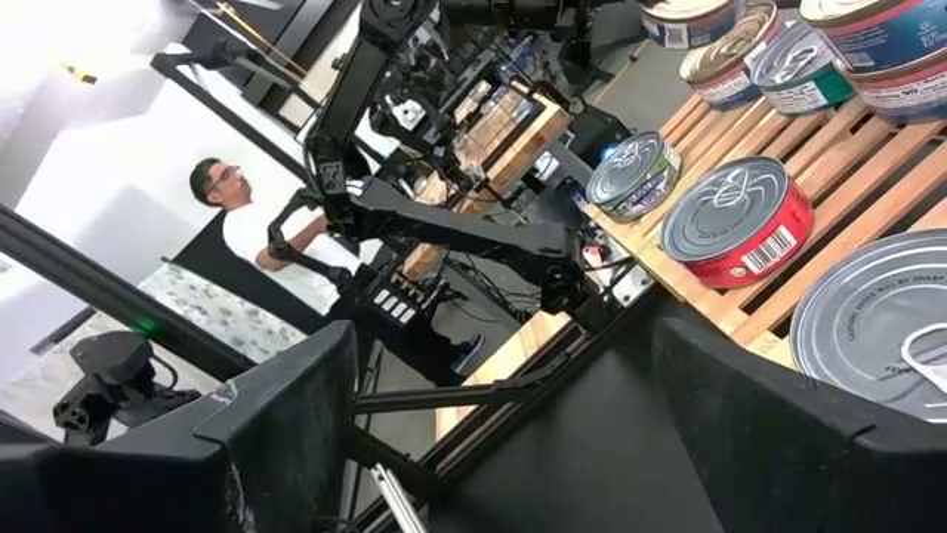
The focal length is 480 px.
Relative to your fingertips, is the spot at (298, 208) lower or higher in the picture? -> Higher
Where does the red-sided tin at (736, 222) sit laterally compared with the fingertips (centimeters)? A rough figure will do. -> Right: 15 cm
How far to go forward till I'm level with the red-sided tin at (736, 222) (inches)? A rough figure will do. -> 7 in
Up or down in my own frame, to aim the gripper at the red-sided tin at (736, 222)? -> Down
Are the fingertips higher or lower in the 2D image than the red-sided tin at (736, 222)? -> Lower
